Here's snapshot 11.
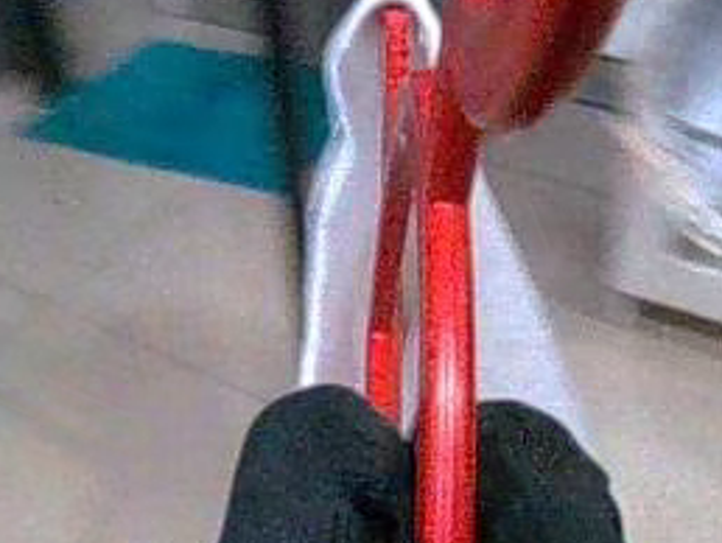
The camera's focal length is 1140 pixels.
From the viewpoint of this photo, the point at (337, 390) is 0.089 meters away.
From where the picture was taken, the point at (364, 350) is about 0.139 meters away.
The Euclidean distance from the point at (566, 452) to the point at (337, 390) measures 0.018 meters.
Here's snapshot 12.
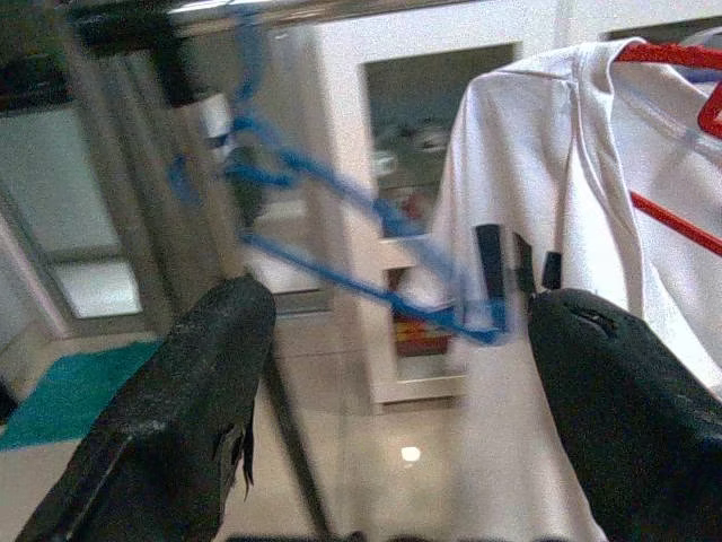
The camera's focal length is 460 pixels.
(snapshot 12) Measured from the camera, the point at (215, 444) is 0.070 meters away.
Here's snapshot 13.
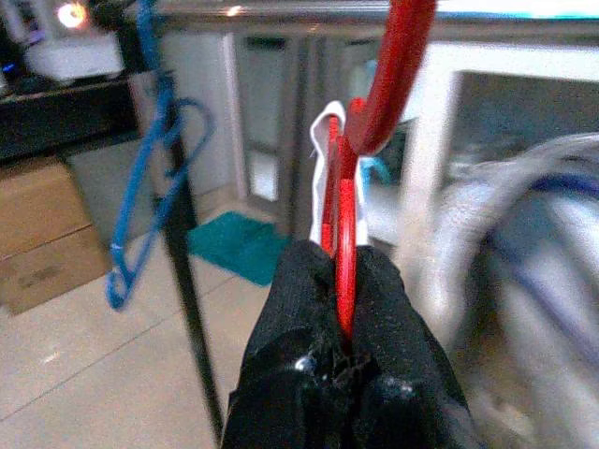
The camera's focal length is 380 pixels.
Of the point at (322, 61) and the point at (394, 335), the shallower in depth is the point at (394, 335).
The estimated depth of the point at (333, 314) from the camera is 0.069 meters.
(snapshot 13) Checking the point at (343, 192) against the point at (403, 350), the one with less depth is the point at (403, 350).
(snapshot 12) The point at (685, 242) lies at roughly 0.350 meters from the camera.
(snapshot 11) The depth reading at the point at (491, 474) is 0.079 meters.
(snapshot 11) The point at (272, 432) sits 0.084 meters from the camera.
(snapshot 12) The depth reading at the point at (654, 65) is 0.298 meters.
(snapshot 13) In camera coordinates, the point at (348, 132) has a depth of 0.070 meters.
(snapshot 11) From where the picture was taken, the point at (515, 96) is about 0.066 meters away.
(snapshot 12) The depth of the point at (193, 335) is 0.073 meters.
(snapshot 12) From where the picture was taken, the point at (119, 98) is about 0.897 meters away.
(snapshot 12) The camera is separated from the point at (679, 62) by 0.287 meters.
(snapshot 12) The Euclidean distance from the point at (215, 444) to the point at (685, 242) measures 0.393 meters.
